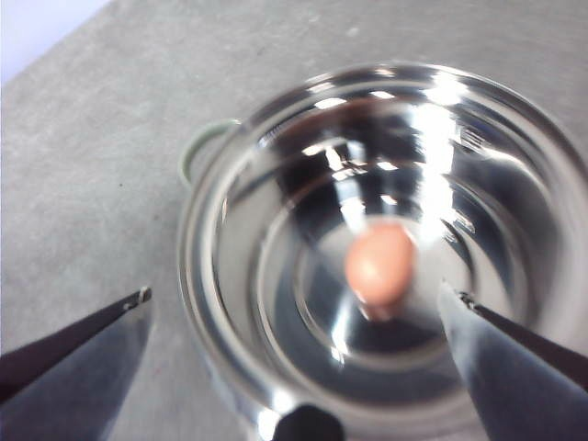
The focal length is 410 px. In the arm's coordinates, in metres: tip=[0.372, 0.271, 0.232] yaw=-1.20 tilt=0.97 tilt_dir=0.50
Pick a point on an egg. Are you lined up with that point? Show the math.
Egg: at (379, 263)
Going straight down, the gripper lands at: (347, 413)
Gap right in the picture ≈ 0.031 m
Gap up in the picture ≈ 0.075 m
Picture right, in the arm's axes = (cos(yaw), sin(yaw)) = (cos(-1.20), sin(-1.20)) = (0.362, -0.932)
Picture up, in the arm's axes = (-sin(yaw), cos(yaw)) = (0.932, 0.362)
Move = gap right × picture right + gap up × picture up = 0.031 × (0.362, -0.932) + 0.075 × (0.932, 0.362) = (0.081, -0.002) m
New position = tip + move = (0.372, 0.271) + (0.081, -0.002) = (0.453, 0.269) m
Length of the move = √(0.081² + (-0.002)²) = 0.081 m
Lined up (within 0.02 m)? 0.081 ≥ 0.02, so no
